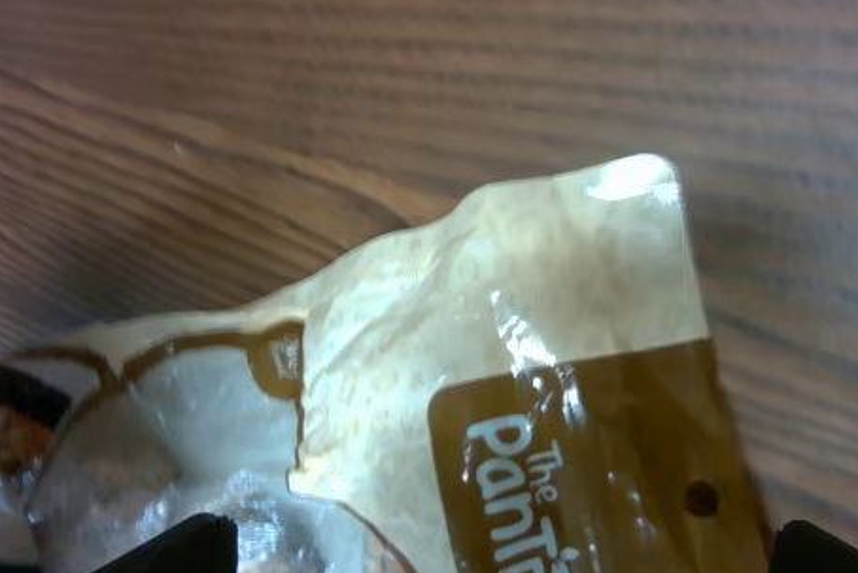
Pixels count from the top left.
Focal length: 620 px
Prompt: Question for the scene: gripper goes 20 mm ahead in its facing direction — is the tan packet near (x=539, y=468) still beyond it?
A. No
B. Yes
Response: B.

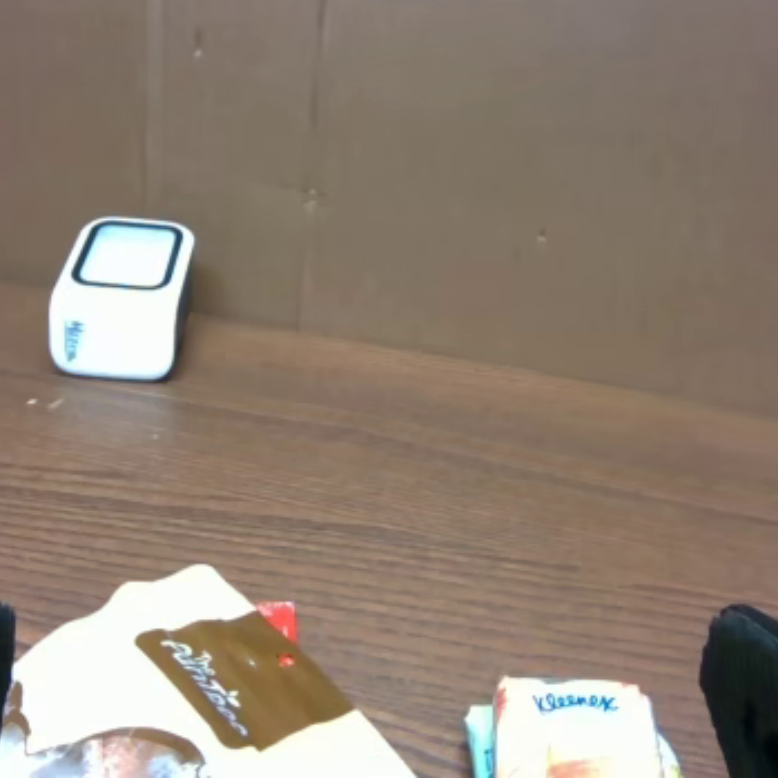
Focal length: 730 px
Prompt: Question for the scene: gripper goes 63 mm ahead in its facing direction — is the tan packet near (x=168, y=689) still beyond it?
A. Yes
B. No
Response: A.

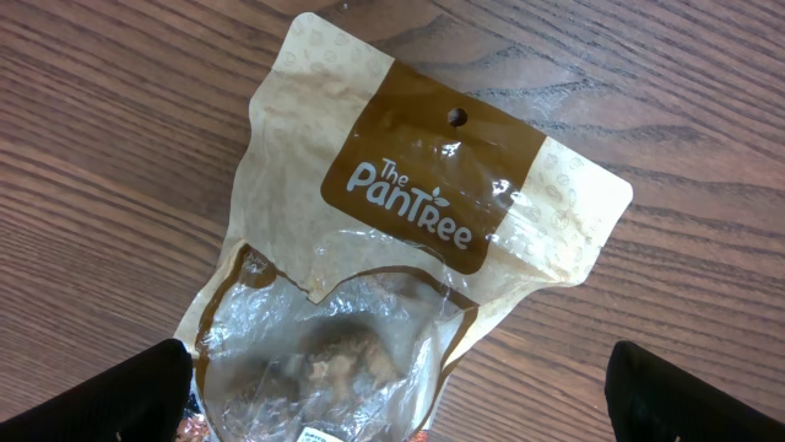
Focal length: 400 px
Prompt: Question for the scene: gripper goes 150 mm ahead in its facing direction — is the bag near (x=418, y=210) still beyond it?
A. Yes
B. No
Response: B.

